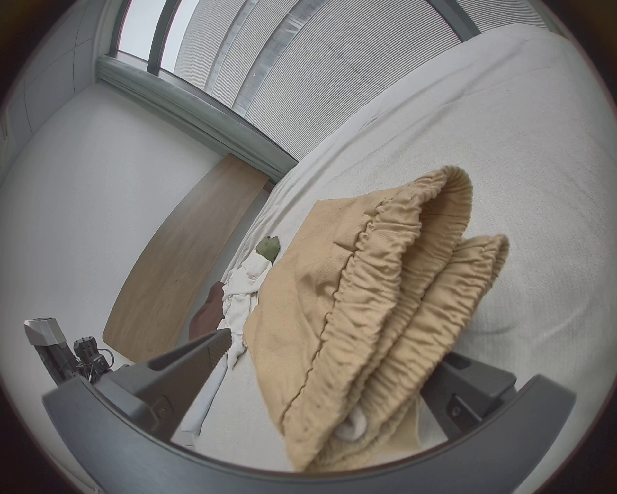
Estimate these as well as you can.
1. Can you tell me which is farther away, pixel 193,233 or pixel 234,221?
pixel 234,221
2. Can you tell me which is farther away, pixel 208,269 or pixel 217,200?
pixel 217,200
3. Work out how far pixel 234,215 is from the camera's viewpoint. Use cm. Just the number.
103.5
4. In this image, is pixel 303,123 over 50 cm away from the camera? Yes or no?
yes
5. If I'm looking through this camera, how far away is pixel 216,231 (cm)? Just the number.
94.1
